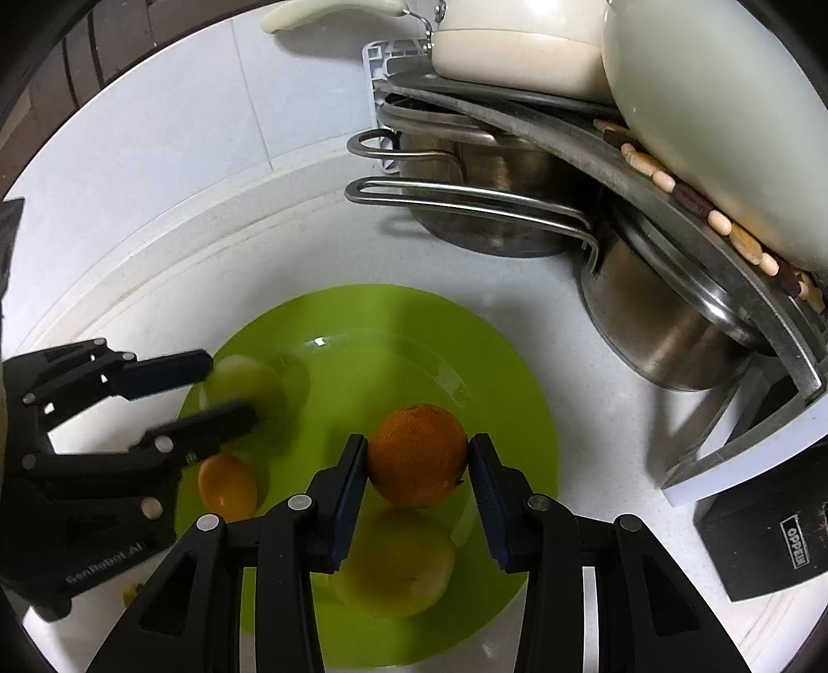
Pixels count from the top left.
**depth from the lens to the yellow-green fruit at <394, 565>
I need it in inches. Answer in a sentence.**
In this image, the depth of the yellow-green fruit at <394, 565> is roughly 3.7in.

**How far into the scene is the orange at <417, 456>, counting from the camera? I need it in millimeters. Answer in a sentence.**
The range from the camera to the orange at <417, 456> is 102mm.

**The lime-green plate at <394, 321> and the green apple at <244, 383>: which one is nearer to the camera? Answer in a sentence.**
Out of the lime-green plate at <394, 321> and the green apple at <244, 383>, closest to the camera is the green apple.

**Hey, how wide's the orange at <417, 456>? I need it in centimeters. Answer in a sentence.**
For the orange at <417, 456>, the width is 3.5cm.

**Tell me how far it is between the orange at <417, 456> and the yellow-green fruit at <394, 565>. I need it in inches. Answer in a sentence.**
The 3D distance between the orange at <417, 456> and the yellow-green fruit at <394, 565> comes to 1.6in.

